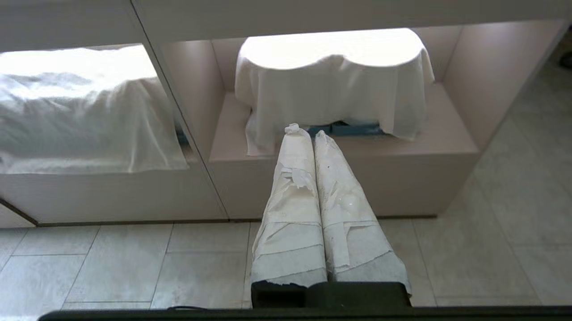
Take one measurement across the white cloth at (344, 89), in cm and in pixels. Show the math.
Real span ≈ 55.6 cm
Endpoints: (236, 96), (425, 84)
Span in the image = √((425 - 236)² + (96 - 84)²) = 189 px
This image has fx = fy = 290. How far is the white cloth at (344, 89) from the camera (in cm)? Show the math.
Distance from the camera = focal length × real span / span in the image = 290 × 55.6 / 189 = 85.3 cm
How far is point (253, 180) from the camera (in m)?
0.98
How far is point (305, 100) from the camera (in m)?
0.83
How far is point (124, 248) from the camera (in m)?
1.18
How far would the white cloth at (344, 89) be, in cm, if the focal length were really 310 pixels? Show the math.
Distance from the camera = focal length × real span / span in the image = 310 × 55.6 / 189 = 91.2 cm
